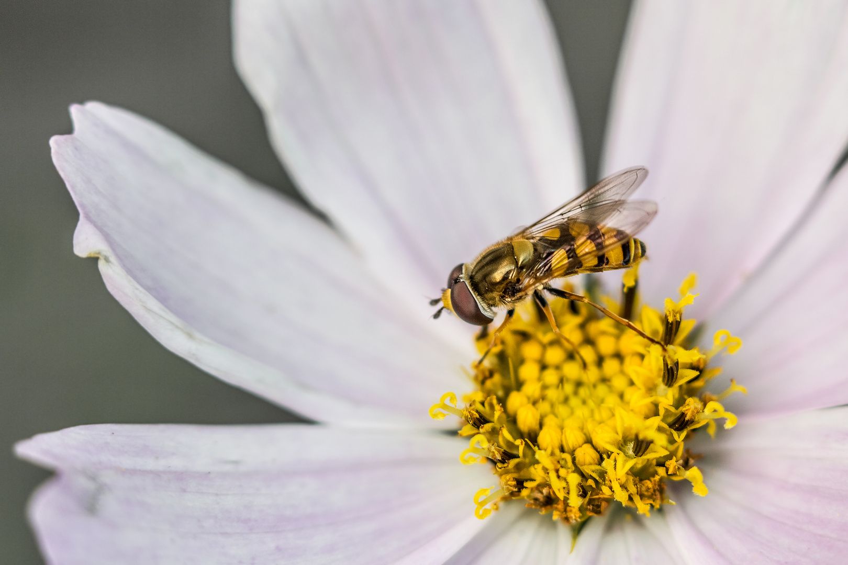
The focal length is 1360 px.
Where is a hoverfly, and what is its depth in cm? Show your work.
Pixel: (555, 253)
Edge pixels: (434, 316), (655, 202)
Apparent span = sqrt((655 - 434)^2 + (316 - 202)^2) = 249 px
Actual span: about 1.0 cm
Depth = focal length * actual span / apparent span = 1360 * 1.0 / 249 = 5.5 cm
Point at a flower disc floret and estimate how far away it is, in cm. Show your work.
Pixel: (590, 408)
Edge pixels: (460, 454), (740, 345)
Apparent span = sqrt((740 - 460)^2 + (454 - 345)^2) = 300 px
Actual span: about 1.2 cm
Depth = focal length * actual span / apparent span = 1360 * 1.2 / 300 = 5.4 cm
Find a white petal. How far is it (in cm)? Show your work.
Pixel: (245, 280)
Edge pixels: (52, 140), (428, 418)
Apparent span = sqrt((428 - 52)^2 + (418 - 140)^2) = 468 px
Actual span: about 2.1 cm
Depth = focal length * actual span / apparent span = 1360 * 2.1 / 468 = 6.1 cm
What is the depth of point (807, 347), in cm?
5.6
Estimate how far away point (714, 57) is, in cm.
6.1
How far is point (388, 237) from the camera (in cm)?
6.3
